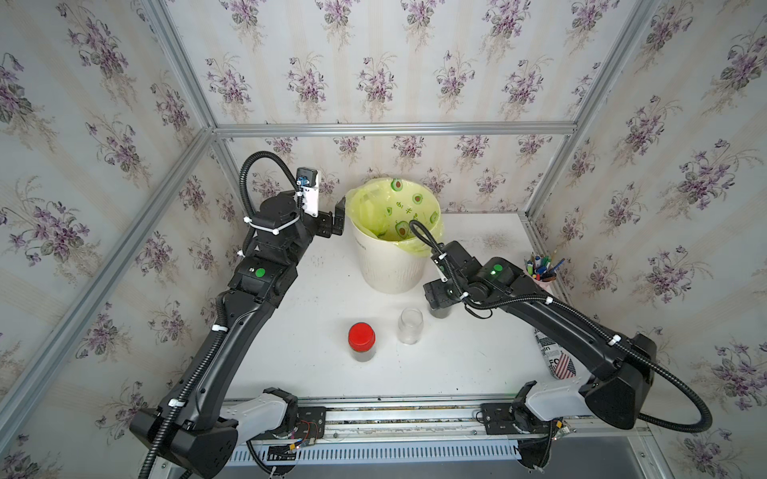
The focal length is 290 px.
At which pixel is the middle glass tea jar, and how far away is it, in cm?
(409, 329), 89.5 cm
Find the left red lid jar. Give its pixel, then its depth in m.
(362, 336), 0.772 m
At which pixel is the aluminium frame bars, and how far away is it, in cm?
(72, 335), 50.3 cm
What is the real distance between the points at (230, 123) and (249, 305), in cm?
76.8
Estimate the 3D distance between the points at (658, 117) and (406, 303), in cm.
83.6
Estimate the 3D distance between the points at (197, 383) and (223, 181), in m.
0.861
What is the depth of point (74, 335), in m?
0.506
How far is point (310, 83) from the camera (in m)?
0.889
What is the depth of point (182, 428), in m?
0.361
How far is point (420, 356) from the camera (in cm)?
86.4
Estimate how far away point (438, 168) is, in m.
1.131
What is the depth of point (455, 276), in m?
0.570
